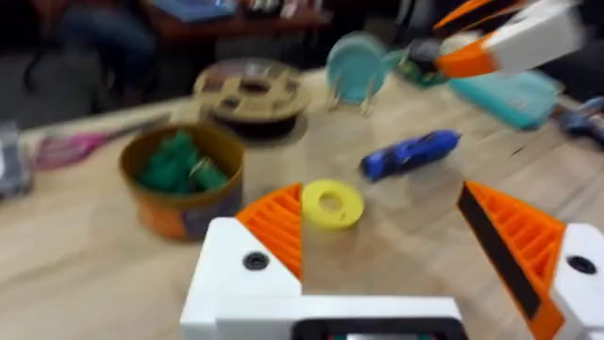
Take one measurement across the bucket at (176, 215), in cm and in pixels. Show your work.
True size ~ 14.6 cm
Edge pixels: (181, 125), (181, 239)
Apparent size = 239 - 125 = 114 px
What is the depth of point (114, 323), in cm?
34.5
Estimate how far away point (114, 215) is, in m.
0.441
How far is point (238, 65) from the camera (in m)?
0.654
